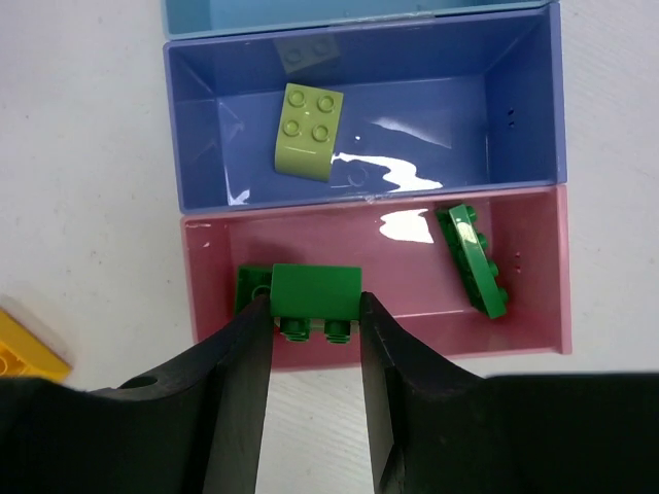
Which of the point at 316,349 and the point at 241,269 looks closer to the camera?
the point at 316,349

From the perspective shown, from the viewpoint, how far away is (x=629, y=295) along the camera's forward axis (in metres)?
0.25

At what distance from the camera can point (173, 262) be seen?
0.25 m

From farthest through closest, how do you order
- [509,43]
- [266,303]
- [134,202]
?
[134,202] → [509,43] → [266,303]

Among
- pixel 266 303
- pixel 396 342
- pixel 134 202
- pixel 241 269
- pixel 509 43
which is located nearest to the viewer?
pixel 396 342

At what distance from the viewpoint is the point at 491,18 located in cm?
16.8

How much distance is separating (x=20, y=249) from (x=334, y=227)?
20.0cm

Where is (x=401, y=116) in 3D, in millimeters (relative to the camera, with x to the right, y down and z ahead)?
(41, -79, 240)

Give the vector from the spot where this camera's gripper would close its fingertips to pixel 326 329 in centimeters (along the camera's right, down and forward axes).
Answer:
(0.4, 0.9, -0.6)

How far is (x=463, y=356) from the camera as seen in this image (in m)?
0.18

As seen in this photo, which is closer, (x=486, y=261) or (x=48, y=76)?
(x=486, y=261)

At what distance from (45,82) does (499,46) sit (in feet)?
0.86

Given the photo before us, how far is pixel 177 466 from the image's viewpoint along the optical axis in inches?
2.40

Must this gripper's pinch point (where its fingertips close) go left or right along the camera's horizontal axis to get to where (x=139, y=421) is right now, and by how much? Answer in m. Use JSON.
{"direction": "left", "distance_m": 0.017}

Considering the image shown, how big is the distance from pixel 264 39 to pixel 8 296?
231 millimetres

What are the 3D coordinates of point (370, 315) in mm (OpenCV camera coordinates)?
(11, 19, 118)

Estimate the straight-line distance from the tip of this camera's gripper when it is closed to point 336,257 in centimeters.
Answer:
10.0

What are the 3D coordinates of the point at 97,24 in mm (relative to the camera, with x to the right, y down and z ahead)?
(-141, -136, 243)

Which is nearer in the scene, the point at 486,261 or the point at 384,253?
the point at 486,261

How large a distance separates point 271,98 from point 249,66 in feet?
0.14

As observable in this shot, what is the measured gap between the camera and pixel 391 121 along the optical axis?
0.788 ft

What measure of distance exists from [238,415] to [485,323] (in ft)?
0.56

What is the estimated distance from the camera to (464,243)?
21.4 centimetres

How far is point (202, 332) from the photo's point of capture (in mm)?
187

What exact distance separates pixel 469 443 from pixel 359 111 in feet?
0.73

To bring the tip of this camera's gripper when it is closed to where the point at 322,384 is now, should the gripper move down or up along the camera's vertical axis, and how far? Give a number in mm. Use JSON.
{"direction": "down", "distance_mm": 66}

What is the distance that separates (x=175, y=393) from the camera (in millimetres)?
63
